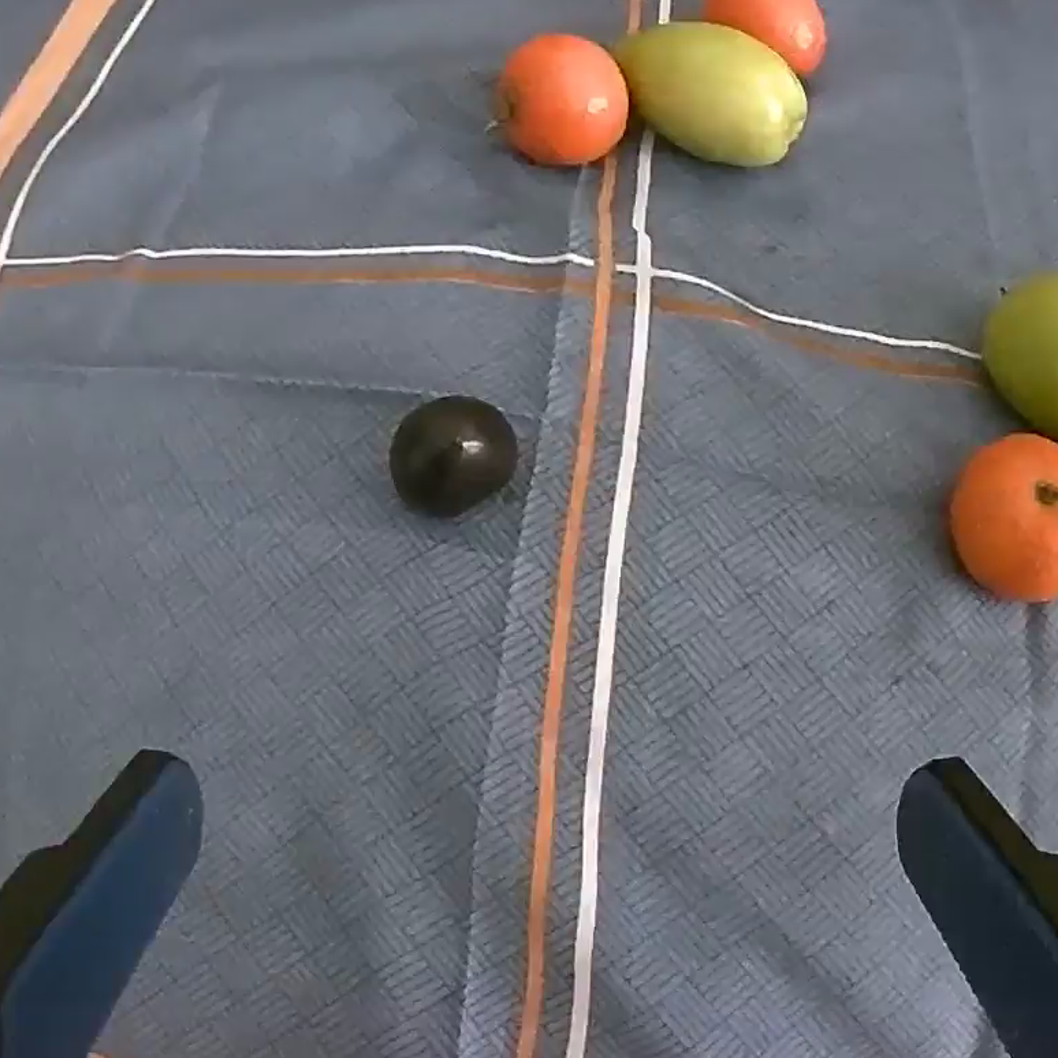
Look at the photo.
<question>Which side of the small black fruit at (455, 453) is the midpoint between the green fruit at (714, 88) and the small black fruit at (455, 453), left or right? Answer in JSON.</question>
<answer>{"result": "right"}</answer>
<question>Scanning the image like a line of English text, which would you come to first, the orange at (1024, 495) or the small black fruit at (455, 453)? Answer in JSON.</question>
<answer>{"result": "the small black fruit"}</answer>
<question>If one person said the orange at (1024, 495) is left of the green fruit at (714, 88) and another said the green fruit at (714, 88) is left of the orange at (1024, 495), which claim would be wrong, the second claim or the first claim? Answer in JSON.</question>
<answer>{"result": "the first claim"}</answer>
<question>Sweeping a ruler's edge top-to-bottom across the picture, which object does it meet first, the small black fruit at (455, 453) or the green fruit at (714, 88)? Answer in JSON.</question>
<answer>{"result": "the green fruit"}</answer>
